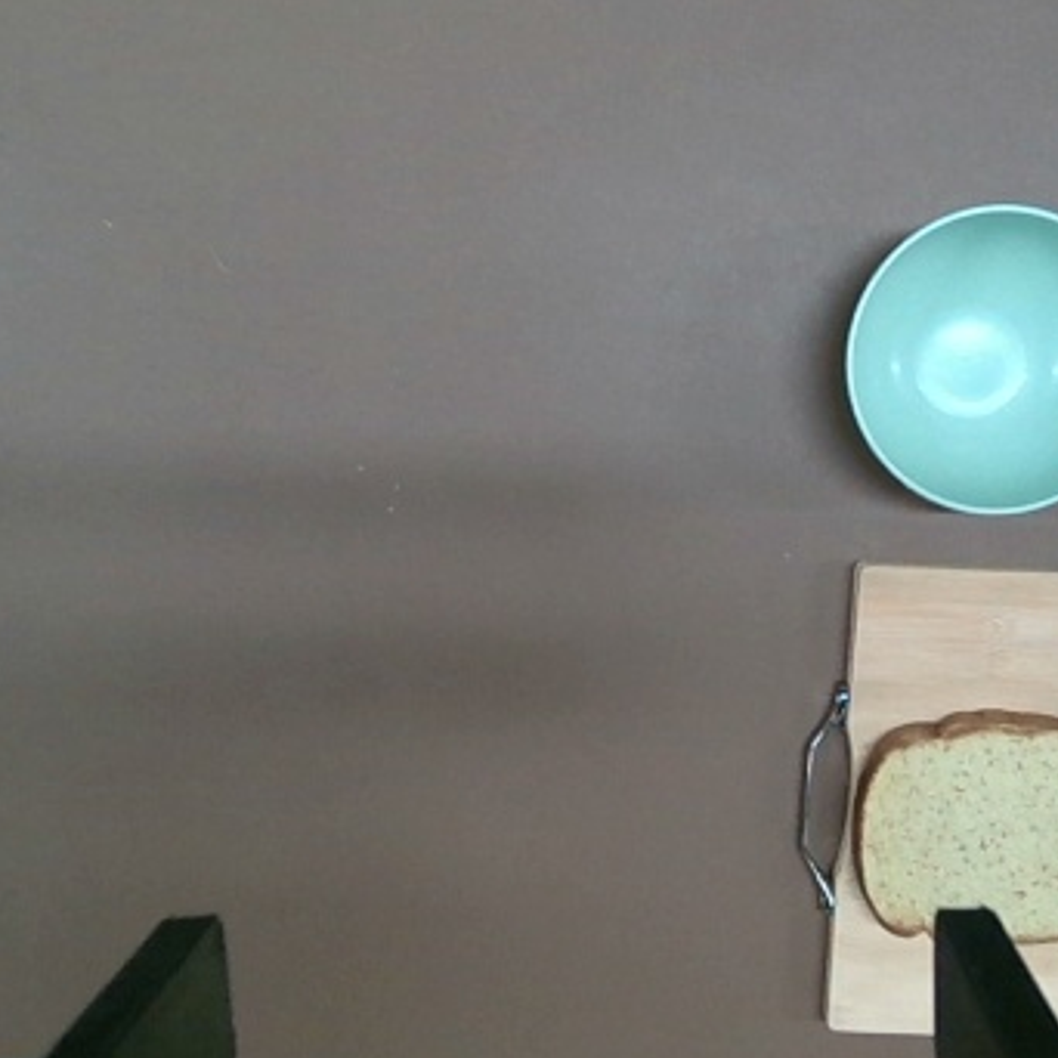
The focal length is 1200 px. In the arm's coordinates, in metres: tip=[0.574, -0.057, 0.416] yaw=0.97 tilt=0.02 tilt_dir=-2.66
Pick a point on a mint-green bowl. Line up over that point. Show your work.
Mint-green bowl: pixel (1003, 326)
Spot straight below the gripper: (650, 527)
Error right in the image ≈ 0.164 m
Error up in the image ≈ 0.094 m
Image right, in the arm's axes = (cos(yaw), sin(yaw)) = (cos(0.97), sin(0.97)) = (0.565, 0.825)
Image up, in the arm's axes = (-sin(yaw), cos(yaw)) = (-0.825, 0.565)
Move = error right * image right + error up * image up = 0.164 * (0.565, 0.825) + 0.094 * (-0.825, 0.565) = (0.015, 0.188) m
Goal = tip + move = (0.574, -0.057) + (0.015, 0.188) = (0.589, 0.131) m
Length of the move = sqrt(0.015^2 + 0.188^2) = 0.189 m
Lined up to begin with (within 0.02 m)? 0.189 >= 0.02, so no
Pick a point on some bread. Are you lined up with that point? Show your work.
Bread: pixel (1010, 812)
Spot straight below the gripper: (650, 527)
Error right in the image ≈ 0.169 m
Error up in the image ≈ -0.134 m
Image right, in the arm's axes = (cos(yaw), sin(yaw)) = (cos(0.97), sin(0.97)) = (0.565, 0.825)
Image up, in the arm's axes = (-sin(yaw), cos(yaw)) = (-0.825, 0.565)
Move = error right * image right + error up * image up = 0.169 * (0.565, 0.825) + (-0.134) * (-0.825, 0.565) = (0.206, 0.064) m
Goal = tip + move = (0.574, -0.057) + (0.206, 0.064) = (0.780, 0.007) m
Length of the move = sqrt(0.206^2 + 0.064^2) = 0.216 m
Lined up (within 0.02 m)? 0.216 >= 0.02, so no
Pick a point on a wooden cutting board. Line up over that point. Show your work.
Wooden cutting board: pixel (948, 641)
Spot straight below the gripper: (650, 527)
Error right in the image ≈ 0.142 m
Error up in the image ≈ -0.055 m
Image right, in the arm's axes = (cos(yaw), sin(yaw)) = (cos(0.97), sin(0.97)) = (0.565, 0.825)
Image up, in the arm's axes = (-sin(yaw), cos(yaw)) = (-0.825, 0.565)
Move = error right * image right + error up * image up = 0.142 * (0.565, 0.825) + (-0.055) * (-0.825, 0.565) = (0.126, 0.086) m
Goal = tip + move = (0.574, -0.057) + (0.126, 0.086) = (0.700, 0.029) m
Length of the move = sqrt(0.126^2 + 0.086^2) = 0.153 m
Lined up to begin with (within 0.02 m)? 0.153 >= 0.02, so no
